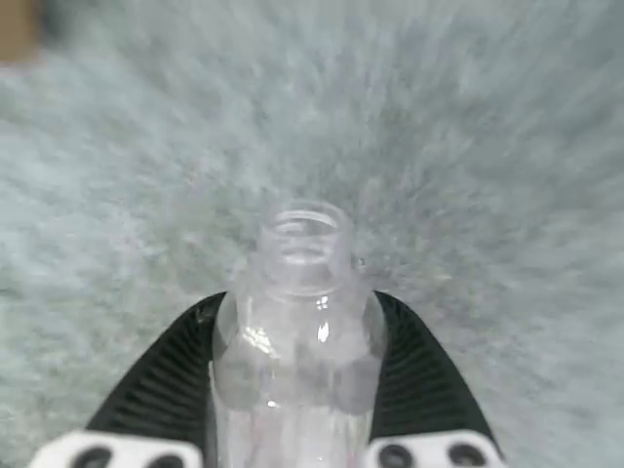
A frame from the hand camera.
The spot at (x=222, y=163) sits 14 centimetres from the camera.
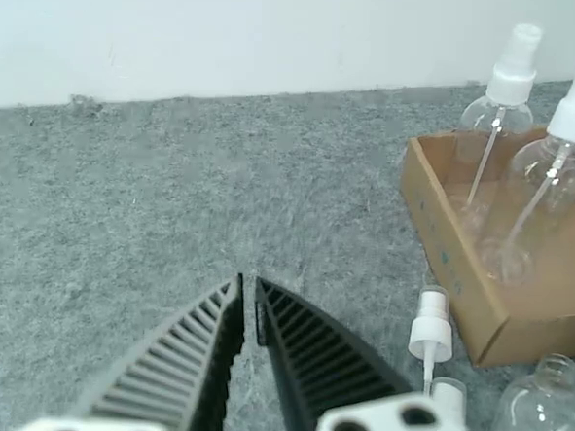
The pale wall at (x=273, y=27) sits 50 centimetres from the camera.
